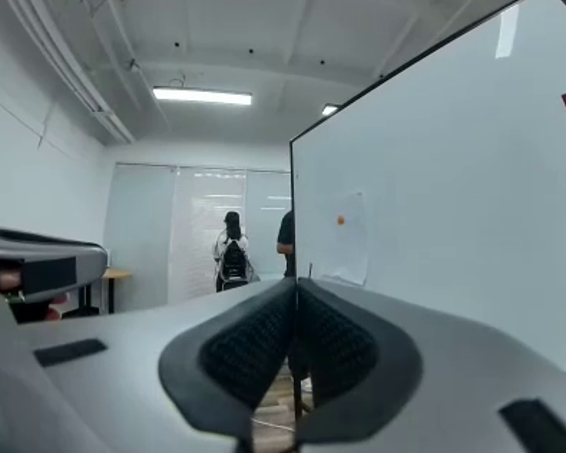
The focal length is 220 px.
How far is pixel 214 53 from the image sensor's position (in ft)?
8.26

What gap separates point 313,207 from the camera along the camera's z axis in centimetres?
95.8

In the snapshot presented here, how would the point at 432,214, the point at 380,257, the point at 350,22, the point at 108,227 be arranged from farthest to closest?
1. the point at 108,227
2. the point at 350,22
3. the point at 380,257
4. the point at 432,214

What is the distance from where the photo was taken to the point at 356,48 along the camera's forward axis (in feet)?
7.93

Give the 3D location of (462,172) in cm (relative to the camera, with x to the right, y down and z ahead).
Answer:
(44.9, -11.2, 43.2)

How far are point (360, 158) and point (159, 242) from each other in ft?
11.61

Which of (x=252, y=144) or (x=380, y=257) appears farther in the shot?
(x=252, y=144)

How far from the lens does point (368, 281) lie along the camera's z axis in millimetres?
700

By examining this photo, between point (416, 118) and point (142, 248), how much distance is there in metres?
3.93

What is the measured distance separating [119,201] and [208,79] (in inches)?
100.39

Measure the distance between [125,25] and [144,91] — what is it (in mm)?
1192

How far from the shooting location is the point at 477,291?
1.354ft

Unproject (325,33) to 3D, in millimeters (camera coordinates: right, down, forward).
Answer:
(588, -2633, 2196)

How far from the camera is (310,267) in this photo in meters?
0.97

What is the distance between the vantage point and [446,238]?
48.2cm

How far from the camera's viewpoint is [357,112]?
72.3cm

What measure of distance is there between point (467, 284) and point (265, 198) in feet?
11.50

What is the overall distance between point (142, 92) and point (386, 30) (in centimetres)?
411.3

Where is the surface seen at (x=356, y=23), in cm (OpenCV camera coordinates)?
(98.7, -266.8, 198.8)

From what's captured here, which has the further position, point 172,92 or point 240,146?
point 240,146

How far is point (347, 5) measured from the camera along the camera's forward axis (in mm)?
1715

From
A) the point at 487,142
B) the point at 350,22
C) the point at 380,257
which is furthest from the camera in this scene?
the point at 350,22

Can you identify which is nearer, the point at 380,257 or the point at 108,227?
the point at 380,257
